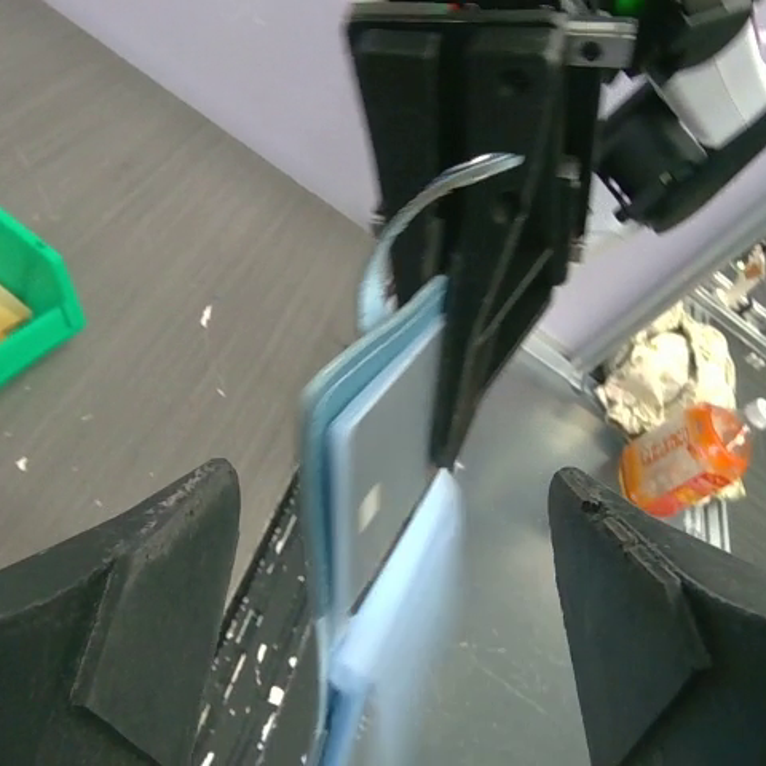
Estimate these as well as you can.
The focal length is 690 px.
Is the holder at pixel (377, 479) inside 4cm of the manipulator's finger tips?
yes

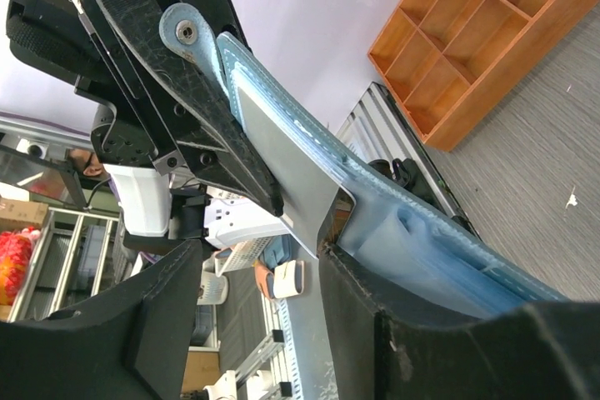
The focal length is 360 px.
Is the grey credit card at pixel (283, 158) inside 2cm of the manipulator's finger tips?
no

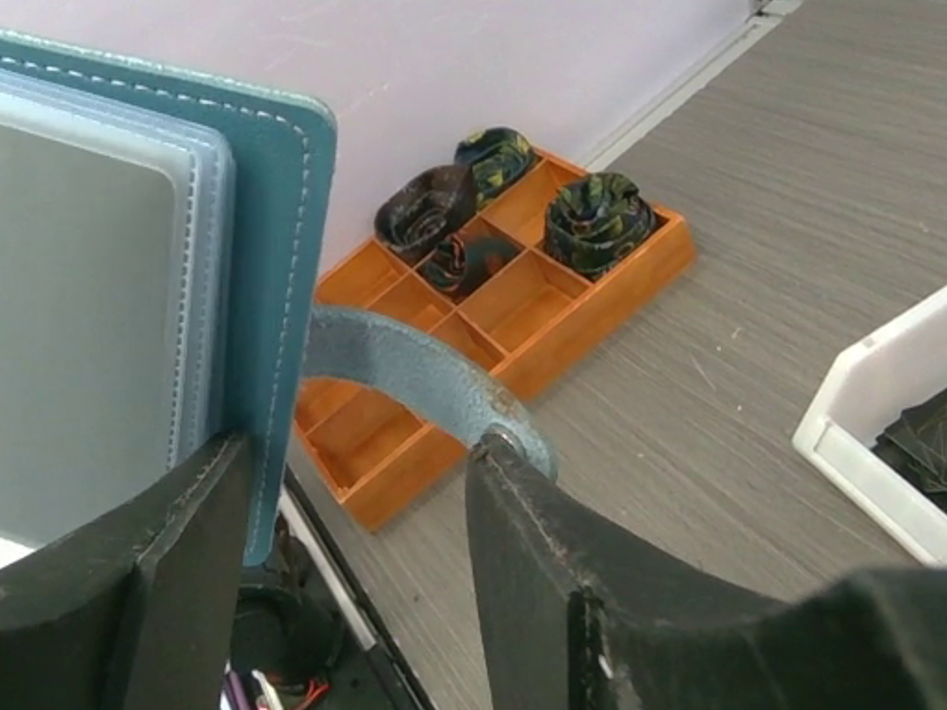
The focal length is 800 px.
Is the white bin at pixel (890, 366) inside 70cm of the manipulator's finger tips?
yes

